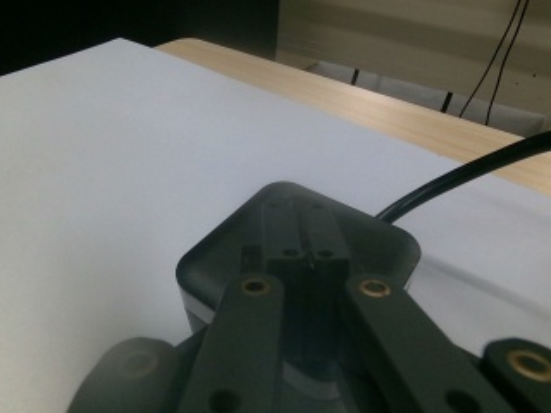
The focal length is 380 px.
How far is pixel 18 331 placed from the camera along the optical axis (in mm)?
156

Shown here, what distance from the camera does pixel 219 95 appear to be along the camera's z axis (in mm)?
323

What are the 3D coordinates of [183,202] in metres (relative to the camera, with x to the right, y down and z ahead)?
(-0.055, -0.003, 0.219)

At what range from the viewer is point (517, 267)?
18.4 centimetres

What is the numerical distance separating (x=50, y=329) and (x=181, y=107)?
0.204 metres

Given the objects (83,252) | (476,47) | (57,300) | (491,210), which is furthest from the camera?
(476,47)

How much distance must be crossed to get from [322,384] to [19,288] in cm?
16.4

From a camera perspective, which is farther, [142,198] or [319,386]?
[142,198]

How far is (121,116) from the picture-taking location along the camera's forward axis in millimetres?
298

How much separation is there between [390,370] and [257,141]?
0.227m

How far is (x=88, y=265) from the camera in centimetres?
18.4

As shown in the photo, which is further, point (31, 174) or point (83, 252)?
point (31, 174)

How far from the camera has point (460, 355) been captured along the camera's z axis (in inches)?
2.09

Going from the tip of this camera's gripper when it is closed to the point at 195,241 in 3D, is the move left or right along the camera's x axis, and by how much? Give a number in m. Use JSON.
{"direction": "left", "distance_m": 0.046}

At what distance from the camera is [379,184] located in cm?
23.0

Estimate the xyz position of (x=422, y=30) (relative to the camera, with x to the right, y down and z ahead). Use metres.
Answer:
(0.482, -0.581, 1.249)

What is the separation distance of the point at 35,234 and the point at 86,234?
1.16 inches

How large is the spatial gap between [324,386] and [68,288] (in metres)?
0.146

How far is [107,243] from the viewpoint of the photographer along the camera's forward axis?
0.639 ft

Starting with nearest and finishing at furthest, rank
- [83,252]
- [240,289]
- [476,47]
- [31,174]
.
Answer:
[240,289] < [83,252] < [31,174] < [476,47]

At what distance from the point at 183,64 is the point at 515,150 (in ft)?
1.054

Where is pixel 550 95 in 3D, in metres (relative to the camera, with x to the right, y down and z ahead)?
(0.816, -0.331, 1.147)

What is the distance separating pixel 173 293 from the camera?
0.563 ft

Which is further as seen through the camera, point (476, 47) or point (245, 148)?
point (476, 47)

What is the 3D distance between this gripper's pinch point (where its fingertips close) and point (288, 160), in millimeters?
142

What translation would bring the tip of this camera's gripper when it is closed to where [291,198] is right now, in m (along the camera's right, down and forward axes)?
(0.002, -0.009, 0.003)

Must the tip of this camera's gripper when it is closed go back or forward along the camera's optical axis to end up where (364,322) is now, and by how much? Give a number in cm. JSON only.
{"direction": "back", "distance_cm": 5.2}
